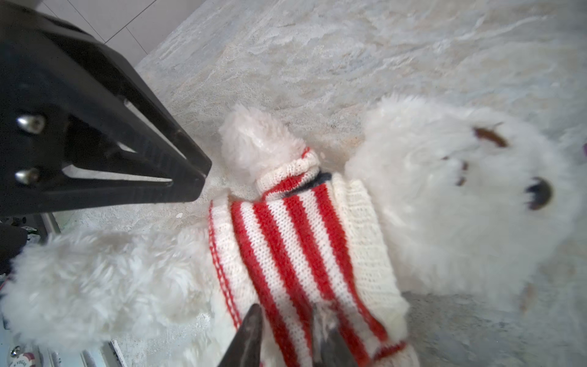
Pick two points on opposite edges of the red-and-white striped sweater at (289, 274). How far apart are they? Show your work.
True size ≈ 8.4 cm
Edges: (224, 298), (383, 241)
Size in pixels = √((383 − 224)² + (298 − 241)²) = 169 px
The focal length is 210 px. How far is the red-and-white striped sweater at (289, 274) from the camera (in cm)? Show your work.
Distance from the camera = focal length × true size / size in pixels = 210 × 8.4 / 169 = 10.4 cm
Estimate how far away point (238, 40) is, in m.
0.403
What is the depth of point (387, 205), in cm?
10.9
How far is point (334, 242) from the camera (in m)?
0.105
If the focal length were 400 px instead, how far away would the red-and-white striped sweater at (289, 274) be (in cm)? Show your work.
Distance from the camera = focal length × true size / size in pixels = 400 × 8.4 / 169 = 19.9 cm
